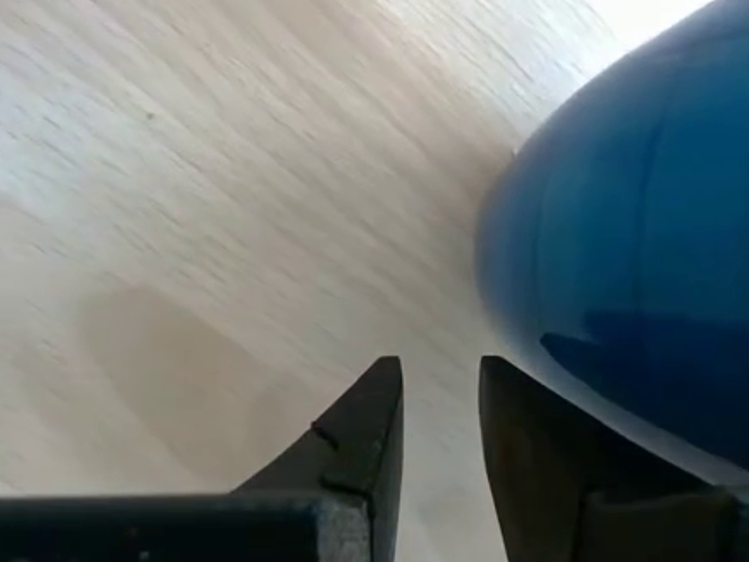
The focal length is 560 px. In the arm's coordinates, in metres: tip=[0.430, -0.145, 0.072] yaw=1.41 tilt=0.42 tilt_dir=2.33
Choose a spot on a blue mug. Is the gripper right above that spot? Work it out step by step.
Blue mug: at (703, 238)
Where the gripper would land: (401, 356)
Gap right in the picture ~ 0.010 m
Gap up in the picture ~ 0.026 m
Picture right, in the arm's axes = (cos(yaw), sin(yaw)) = (cos(1.41), sin(1.41)) = (0.160, 0.987)
Picture up, in the arm's axes = (-sin(yaw), cos(yaw)) = (-0.987, 0.160)
Move = gap right * picture right + gap up * picture up = 0.010 * (0.160, 0.987) + 0.026 * (-0.987, 0.160) = (-0.024, 0.014) m
Goal = tip + move = (0.430, -0.145) + (-0.024, 0.014) = (0.406, -0.131) m
Distance to move = sqrt((-0.024)**2 + 0.014**2) = 0.028 m
Lined up (within 0.02 m)? 0.028 >= 0.02, so no
